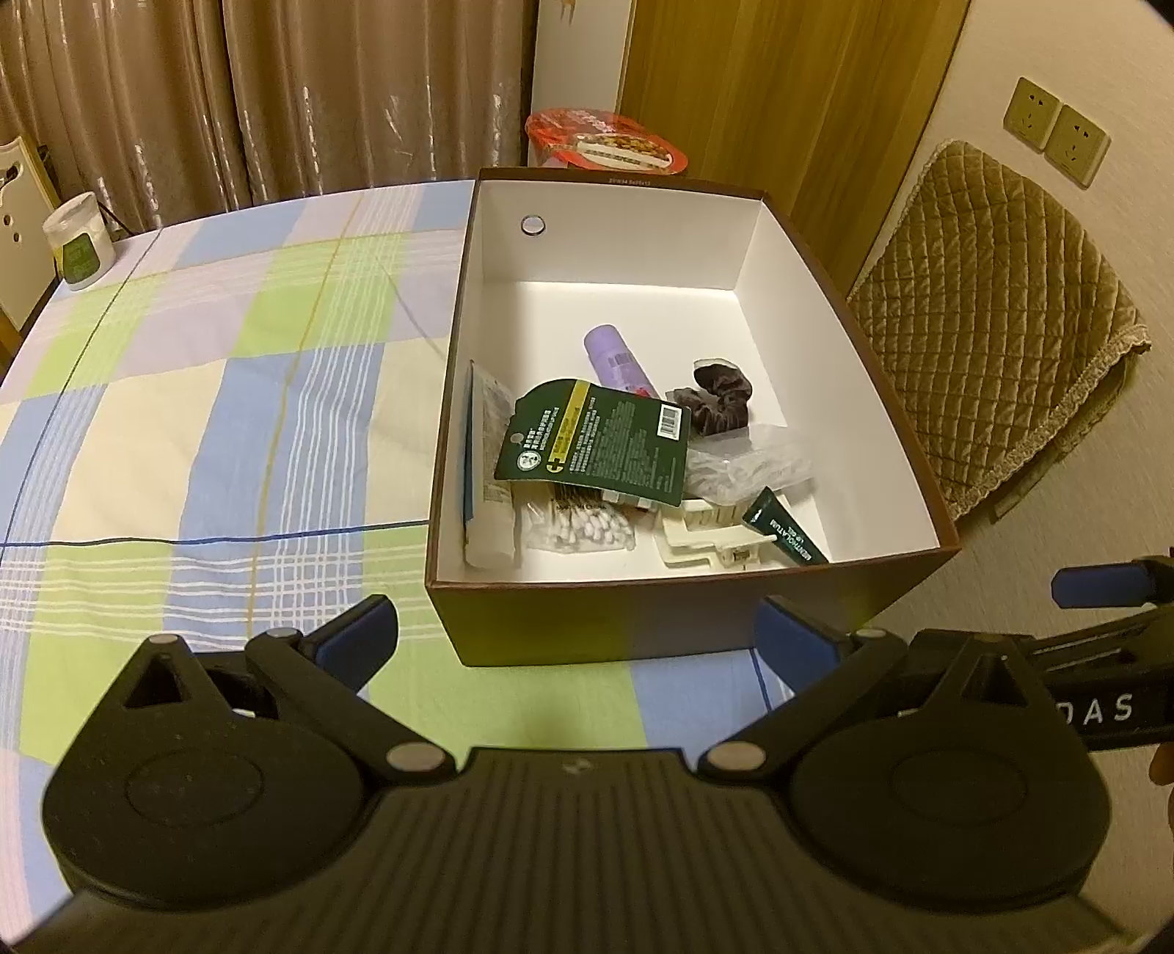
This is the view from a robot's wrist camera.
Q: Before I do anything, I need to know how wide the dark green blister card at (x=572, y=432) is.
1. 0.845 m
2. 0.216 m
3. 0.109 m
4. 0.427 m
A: 3
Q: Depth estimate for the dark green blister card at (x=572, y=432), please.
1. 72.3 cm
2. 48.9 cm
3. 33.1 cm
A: 3
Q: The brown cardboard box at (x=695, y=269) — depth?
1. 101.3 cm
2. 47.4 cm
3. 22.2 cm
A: 2
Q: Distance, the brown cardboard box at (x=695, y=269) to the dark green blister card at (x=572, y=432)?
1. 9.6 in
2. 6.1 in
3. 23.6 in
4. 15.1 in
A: 1
